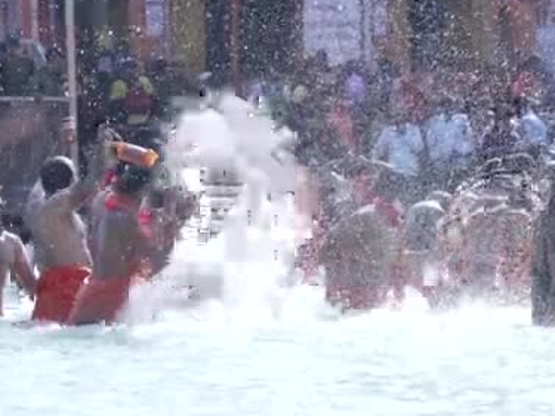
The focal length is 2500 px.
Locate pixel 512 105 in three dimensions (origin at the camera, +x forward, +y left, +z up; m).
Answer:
(24.17, -2.28, 0.99)

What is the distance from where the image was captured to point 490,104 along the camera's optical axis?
25.7m

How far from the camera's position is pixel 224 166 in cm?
2066

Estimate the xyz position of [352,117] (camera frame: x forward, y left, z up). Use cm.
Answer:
(2564, -78, 93)

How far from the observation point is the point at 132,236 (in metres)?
14.8

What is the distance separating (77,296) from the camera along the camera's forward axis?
49.7 feet

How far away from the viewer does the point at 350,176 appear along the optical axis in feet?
65.0

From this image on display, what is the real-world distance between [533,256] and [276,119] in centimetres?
1060

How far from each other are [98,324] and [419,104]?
9619mm

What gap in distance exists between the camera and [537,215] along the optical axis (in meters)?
15.6

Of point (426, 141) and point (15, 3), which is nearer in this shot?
point (426, 141)

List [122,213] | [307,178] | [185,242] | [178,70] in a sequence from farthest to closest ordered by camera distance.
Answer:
[178,70] > [307,178] > [185,242] > [122,213]

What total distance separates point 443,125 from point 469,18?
9.99 m

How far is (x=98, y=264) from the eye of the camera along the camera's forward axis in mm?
14922

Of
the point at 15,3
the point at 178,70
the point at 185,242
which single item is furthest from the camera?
the point at 15,3

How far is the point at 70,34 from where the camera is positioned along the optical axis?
23232mm

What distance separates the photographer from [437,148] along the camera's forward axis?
75.5 feet

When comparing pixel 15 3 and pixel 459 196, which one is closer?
pixel 459 196

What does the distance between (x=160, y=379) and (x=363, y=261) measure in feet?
12.2

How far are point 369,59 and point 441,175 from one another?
8497 millimetres

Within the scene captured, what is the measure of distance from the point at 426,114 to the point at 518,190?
553cm

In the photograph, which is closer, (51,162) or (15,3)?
(51,162)

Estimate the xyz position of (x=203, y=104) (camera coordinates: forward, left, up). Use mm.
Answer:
(26724, 792, 1109)
